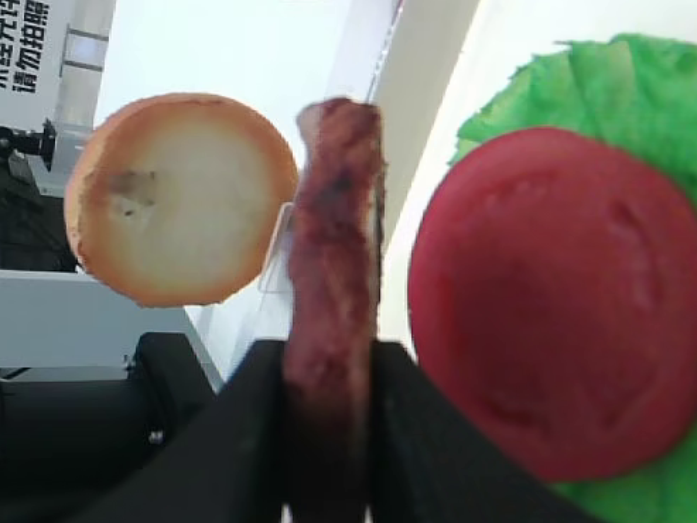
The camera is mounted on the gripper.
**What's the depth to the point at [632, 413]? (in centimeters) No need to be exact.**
14 centimeters

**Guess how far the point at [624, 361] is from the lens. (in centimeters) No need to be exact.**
14 centimeters

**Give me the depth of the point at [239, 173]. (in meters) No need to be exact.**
0.29 meters

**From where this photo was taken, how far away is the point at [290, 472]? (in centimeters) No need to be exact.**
10 centimeters

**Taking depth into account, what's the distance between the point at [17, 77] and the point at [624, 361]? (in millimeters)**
3102 millimeters

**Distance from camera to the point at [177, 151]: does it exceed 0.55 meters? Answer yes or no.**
no

